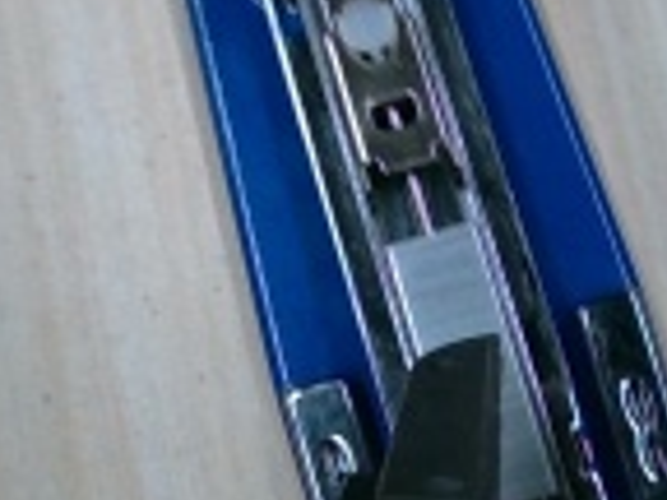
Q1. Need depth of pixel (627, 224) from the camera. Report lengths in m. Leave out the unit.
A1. 0.158

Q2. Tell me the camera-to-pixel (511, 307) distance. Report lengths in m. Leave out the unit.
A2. 0.132

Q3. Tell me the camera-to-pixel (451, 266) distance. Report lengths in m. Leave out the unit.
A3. 0.132

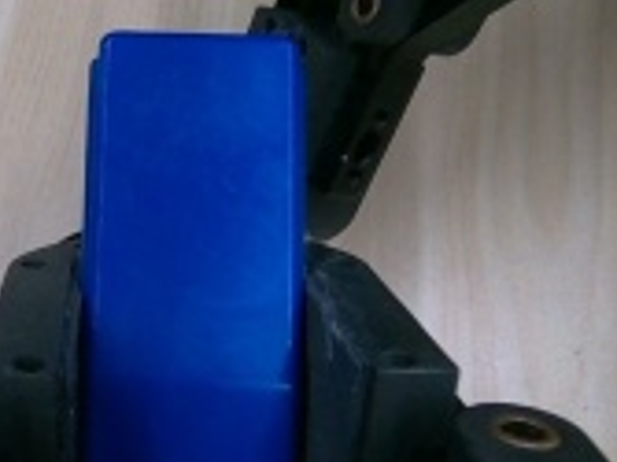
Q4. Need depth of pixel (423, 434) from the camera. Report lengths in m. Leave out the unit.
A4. 0.076

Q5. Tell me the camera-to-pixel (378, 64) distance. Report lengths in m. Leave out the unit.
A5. 0.122

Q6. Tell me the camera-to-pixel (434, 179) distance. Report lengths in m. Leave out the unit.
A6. 0.185

